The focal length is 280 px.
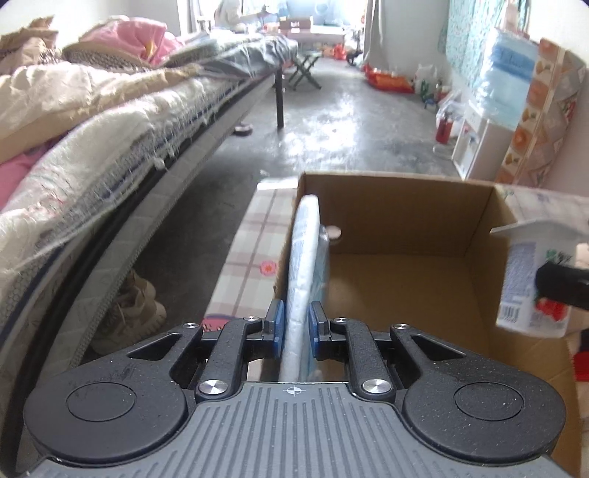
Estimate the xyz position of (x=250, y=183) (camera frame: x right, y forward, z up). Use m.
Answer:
(-0.186, 1.105, 0.247)

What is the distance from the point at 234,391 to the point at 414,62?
8.784ft

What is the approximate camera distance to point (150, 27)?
1.814 feet

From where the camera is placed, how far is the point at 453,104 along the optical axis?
133.8cm

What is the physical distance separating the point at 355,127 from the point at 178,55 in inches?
42.52

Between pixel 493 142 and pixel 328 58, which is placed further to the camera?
pixel 328 58

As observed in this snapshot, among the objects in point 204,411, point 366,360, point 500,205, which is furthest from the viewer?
point 500,205

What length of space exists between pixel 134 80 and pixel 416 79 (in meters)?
2.292

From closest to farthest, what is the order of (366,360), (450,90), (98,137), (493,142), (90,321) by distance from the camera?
(366,360) → (98,137) → (90,321) → (493,142) → (450,90)

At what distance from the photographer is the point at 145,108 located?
384 mm

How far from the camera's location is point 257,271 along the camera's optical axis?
1.050 ft

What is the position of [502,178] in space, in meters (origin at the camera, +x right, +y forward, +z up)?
(0.793, 0.825, 0.252)

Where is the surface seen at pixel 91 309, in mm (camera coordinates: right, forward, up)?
(-380, 400, -121)

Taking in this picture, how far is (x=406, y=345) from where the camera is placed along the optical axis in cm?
8.1

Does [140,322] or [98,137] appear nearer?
[98,137]

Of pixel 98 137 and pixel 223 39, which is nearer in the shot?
pixel 98 137

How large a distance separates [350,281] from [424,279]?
9.0 cm

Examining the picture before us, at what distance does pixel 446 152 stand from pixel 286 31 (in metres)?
1.721

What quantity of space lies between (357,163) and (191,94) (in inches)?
34.07

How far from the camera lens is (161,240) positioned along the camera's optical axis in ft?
2.964

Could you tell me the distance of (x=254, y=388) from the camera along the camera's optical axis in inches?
2.44

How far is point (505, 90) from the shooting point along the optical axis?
0.721 meters

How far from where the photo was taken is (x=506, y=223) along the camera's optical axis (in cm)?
21.4
